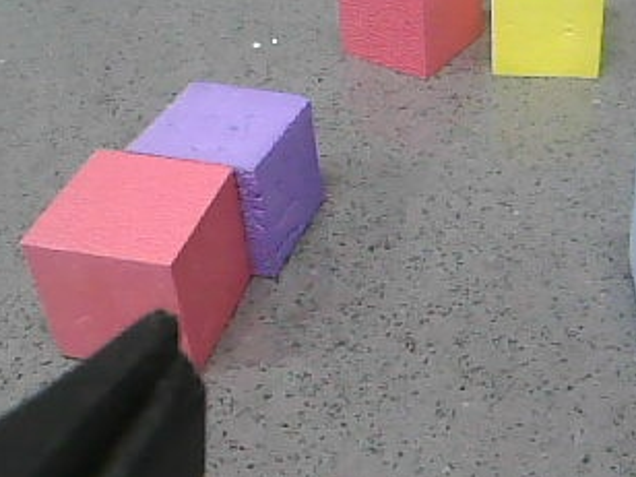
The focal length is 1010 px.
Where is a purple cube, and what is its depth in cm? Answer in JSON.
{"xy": [257, 131], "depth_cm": 43.3}
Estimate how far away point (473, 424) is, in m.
0.377
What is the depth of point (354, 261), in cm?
45.1
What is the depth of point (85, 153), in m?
0.526
